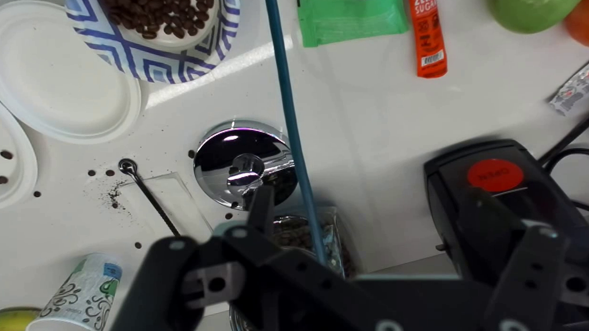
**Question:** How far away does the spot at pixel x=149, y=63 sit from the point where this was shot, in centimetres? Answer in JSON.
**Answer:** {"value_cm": 33.4}

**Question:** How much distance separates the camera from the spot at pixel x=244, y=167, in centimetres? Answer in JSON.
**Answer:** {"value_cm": 42.2}

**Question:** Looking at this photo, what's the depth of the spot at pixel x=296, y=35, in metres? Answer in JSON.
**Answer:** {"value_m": 0.343}

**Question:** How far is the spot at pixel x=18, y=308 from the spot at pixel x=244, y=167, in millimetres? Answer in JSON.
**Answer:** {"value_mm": 517}

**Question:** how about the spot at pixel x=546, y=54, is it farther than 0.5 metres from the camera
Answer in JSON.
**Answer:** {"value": false}

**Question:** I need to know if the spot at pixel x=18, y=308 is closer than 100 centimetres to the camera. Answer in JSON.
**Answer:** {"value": true}

